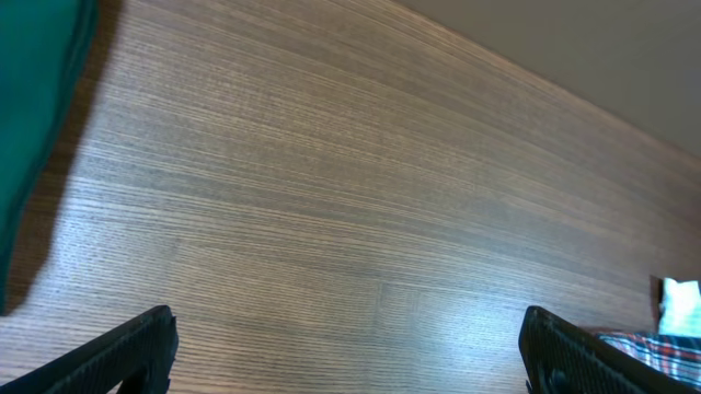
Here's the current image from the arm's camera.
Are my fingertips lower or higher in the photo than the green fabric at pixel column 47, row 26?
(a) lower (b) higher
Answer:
a
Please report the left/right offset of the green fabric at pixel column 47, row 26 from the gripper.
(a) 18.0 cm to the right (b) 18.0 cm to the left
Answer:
b
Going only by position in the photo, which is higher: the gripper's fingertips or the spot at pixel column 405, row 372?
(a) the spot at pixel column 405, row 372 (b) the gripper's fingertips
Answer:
b
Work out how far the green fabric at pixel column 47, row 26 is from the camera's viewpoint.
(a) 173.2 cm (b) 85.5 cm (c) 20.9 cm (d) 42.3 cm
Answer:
c
